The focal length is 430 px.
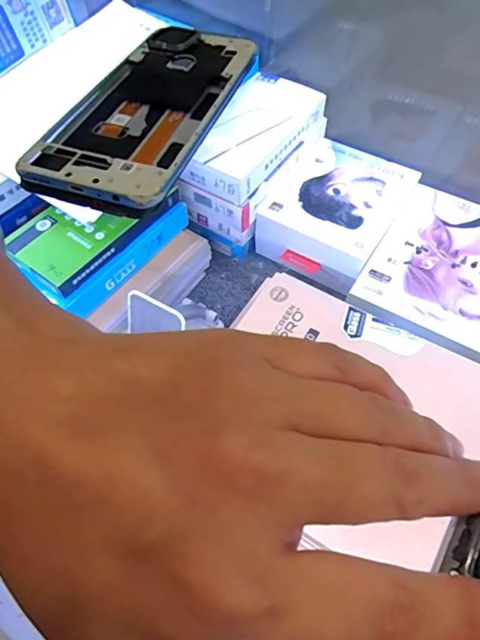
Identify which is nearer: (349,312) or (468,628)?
(468,628)

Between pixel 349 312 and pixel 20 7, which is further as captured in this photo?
pixel 20 7

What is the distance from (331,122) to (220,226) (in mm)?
218

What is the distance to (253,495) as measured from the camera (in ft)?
0.271

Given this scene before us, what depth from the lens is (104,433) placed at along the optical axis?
92 mm

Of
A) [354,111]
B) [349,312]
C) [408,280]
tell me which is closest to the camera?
[349,312]

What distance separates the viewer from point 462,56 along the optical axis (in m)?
0.665

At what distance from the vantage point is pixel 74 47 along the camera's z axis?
21.52 inches

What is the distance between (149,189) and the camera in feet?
0.627

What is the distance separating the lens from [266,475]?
8.3cm

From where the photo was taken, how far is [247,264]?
55.0 cm

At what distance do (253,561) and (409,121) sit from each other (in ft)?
2.123

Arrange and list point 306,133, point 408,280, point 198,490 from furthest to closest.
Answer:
point 306,133
point 408,280
point 198,490

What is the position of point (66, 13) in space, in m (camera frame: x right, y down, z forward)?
(-0.215, -0.380, 0.529)

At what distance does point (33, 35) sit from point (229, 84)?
40.5 cm

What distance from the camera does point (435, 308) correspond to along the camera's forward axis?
44.3 cm

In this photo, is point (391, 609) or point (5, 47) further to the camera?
point (5, 47)

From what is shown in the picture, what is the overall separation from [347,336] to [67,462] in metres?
0.332

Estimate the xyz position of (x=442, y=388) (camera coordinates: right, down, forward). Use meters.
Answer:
(0.174, 0.059, 0.365)

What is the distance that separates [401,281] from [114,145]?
0.339m

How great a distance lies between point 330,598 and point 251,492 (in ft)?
0.090

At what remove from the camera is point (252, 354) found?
109 millimetres

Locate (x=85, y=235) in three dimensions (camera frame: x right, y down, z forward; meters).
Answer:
(-0.156, -0.085, 0.430)
